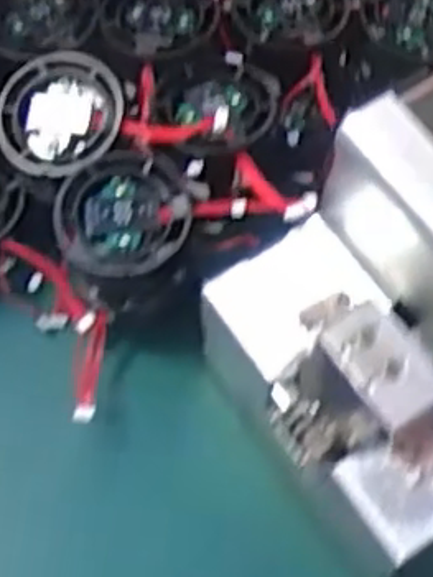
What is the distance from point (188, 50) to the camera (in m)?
0.426

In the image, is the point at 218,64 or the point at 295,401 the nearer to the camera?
the point at 295,401

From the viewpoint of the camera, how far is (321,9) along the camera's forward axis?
1.446 ft

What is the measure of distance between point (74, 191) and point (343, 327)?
4.90 inches

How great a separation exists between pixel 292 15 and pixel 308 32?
0.016m

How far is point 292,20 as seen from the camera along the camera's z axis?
0.438 meters

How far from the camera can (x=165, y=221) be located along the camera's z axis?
1.311 ft

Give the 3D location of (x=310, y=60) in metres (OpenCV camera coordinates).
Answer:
(0.042, -0.102, 0.435)

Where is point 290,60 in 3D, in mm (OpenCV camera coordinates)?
(33, -102, 435)

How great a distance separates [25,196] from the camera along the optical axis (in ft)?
1.439

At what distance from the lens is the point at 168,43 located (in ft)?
1.410

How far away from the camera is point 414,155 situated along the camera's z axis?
32.7 centimetres

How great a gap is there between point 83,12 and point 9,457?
20.5 centimetres

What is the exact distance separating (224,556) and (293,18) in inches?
9.30

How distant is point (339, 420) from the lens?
1.157ft

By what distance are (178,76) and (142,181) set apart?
0.185 feet

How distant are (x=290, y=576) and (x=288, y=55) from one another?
22.1 cm

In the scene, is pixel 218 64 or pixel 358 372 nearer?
pixel 358 372

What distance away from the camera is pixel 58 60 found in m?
0.411

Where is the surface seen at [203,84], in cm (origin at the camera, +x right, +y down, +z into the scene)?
(-0.6, -8.8, 42.2)

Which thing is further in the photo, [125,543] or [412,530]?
[125,543]
